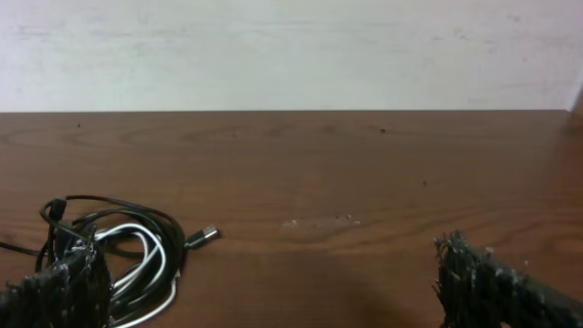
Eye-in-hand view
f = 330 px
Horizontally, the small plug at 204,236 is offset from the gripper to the left.
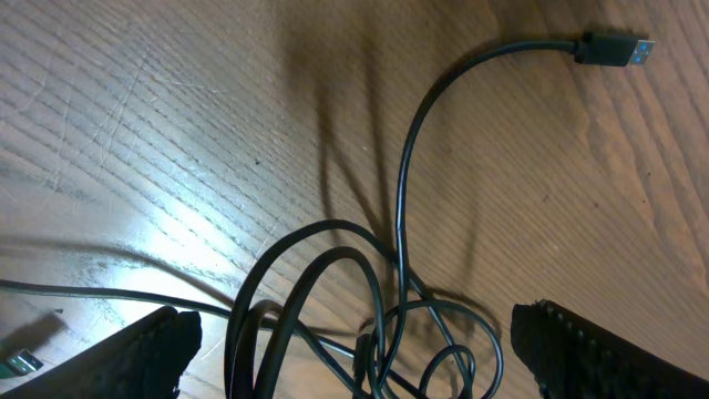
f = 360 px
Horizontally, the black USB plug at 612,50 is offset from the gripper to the right.
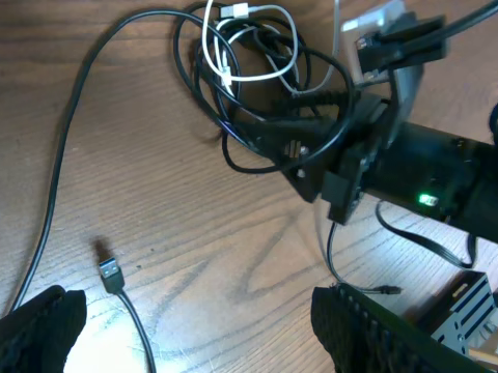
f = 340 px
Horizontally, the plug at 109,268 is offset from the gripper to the left.
